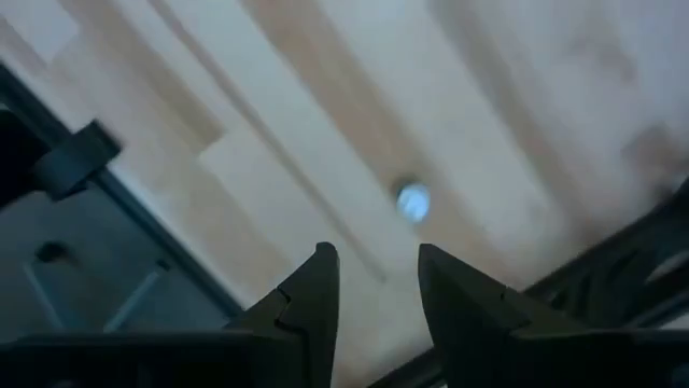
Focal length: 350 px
[INFO] 3D dist the point at (x=595, y=67) to the small pale bottle seen at (x=415, y=202): 15 centimeters
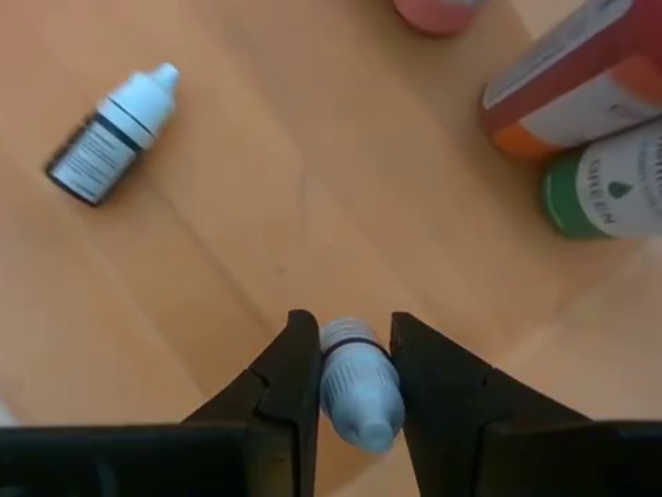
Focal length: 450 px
[INFO] 3D dist the light blue cap seen at (x=357, y=385) to the small white-capped bottle seen at (x=112, y=133): 10 centimeters
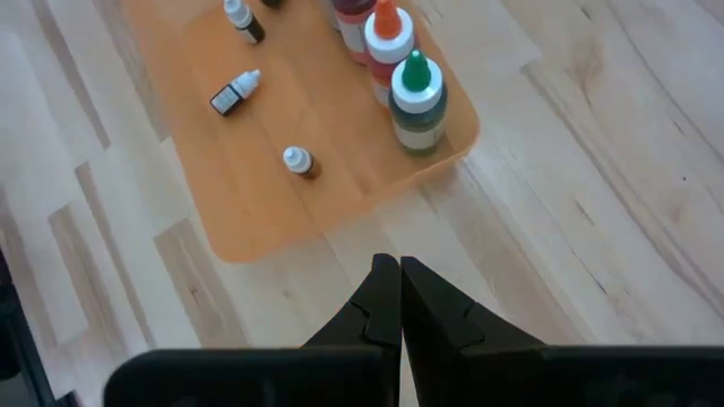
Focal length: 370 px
[INFO] 3D dist the point at (x=106, y=80) to the green-capped bottle seen at (x=415, y=96): 32 centimeters
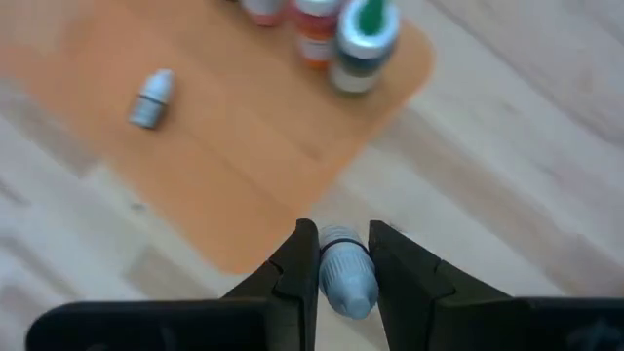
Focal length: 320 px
[INFO] 3D dist the pale-capped bottle seen at (x=346, y=275) to the point at (x=238, y=229): 19 centimeters
